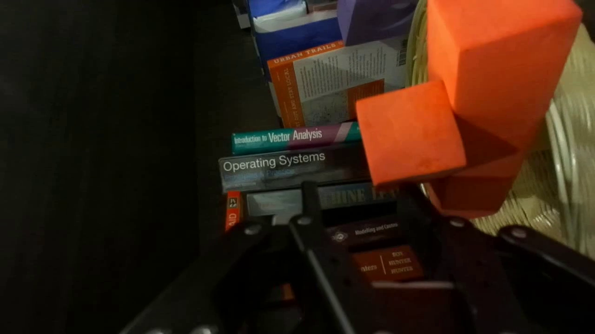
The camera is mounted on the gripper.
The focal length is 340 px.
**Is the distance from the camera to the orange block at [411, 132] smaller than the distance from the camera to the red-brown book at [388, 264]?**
yep

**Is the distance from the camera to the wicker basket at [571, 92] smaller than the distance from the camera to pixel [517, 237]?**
nope

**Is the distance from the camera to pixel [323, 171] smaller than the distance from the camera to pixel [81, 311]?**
nope

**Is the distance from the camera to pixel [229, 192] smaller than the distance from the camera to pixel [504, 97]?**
nope

